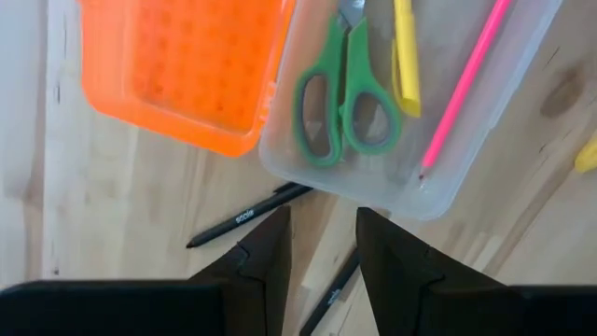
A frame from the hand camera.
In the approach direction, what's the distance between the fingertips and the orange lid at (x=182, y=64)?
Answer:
145 millimeters
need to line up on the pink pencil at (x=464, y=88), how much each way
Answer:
98 millimeters to the right, then 39 millimeters up
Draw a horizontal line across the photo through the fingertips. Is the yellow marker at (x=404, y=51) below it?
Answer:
no
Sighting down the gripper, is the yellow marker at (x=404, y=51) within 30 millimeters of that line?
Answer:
no
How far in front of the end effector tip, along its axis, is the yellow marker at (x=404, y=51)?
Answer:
108 millimeters
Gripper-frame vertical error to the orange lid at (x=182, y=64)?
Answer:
53 millimeters up
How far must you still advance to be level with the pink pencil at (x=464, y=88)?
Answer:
109 millimeters
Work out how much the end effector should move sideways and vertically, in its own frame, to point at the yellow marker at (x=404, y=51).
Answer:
55 millimeters to the right, then 61 millimeters up
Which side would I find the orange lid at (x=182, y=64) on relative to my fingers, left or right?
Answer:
left
